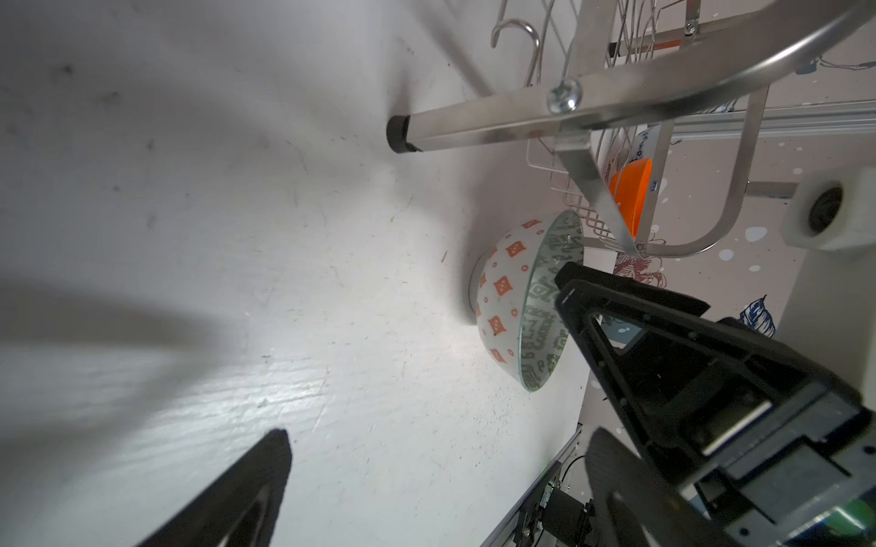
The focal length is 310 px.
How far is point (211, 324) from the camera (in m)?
0.103
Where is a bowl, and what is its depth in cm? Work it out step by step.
Location: (521, 329)
Edge pixels: (507, 371), (537, 217)
Size in pixels = sqrt((537 - 507)^2 + (371 - 217)^2) = 157 px
True size: about 9.0 cm
Distance from the camera = focal length * true size / size in pixels = 310 * 9.0 / 157 = 17.8 cm
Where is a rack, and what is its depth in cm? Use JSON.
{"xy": [573, 124], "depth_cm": 9.9}
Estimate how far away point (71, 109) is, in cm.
7.1
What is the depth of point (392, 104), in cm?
14.0
